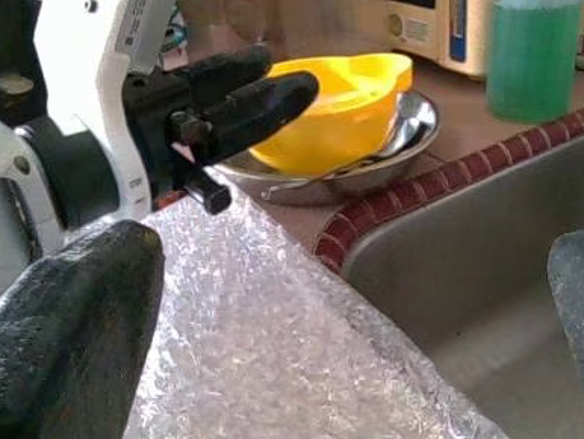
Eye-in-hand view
**Question:** Tell me how far into the scene the shallow metal dish at column 413, row 129 sits, measured from the camera. Answer in inches. Round it.
**Answer:** Depth: 15 inches.

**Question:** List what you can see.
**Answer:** Robot arm, black gripper fingers, yellow container, metal bowl, green liquid bottle, sink, bubble-wrap-like sheet, tiled counter

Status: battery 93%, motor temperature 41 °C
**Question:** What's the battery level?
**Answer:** 93%

**Question:** So how far away from us is the surface at column 274, row 179 in this picture? Answer in inches. Round it.
**Answer:** Roughly 14 inches from the viewpoint.

**Question:** How far does the surface at column 56, row 53 sit from the shallow metal dish at column 413, row 129? Answer in inches. Round it.
**Answer:** Estimated: 9 inches.

**Question:** Find the depth of the surface at column 40, row 212. Answer in inches. Round it.
**Answer:** Approximately 9 inches.

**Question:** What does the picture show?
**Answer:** A robot gripper reaches over a kitchen counter beside a metal sink, with a yellow plastic container in a metal bowl and a clear bottle of green liquid nearby.

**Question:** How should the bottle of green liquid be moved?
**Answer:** Keep it upright, grip it gently

